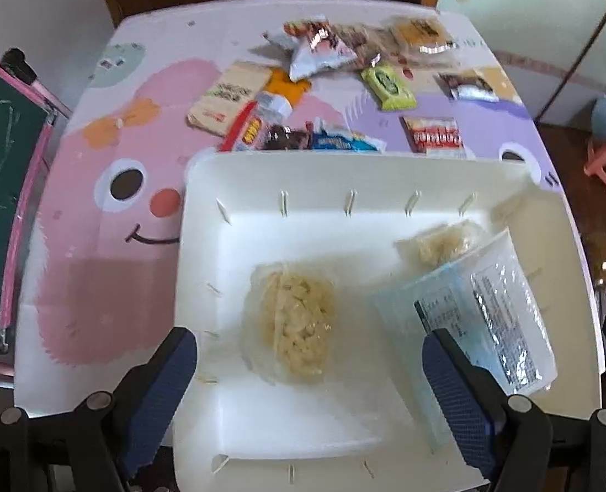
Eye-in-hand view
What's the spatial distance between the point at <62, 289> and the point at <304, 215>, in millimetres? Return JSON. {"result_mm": 262}
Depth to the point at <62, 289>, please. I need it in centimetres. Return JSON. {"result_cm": 28}
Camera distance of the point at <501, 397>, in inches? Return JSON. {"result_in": 3}
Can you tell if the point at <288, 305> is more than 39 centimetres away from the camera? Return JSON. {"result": false}
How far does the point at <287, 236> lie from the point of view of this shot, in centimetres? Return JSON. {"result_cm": 31}
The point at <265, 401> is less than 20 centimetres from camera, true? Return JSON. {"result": false}
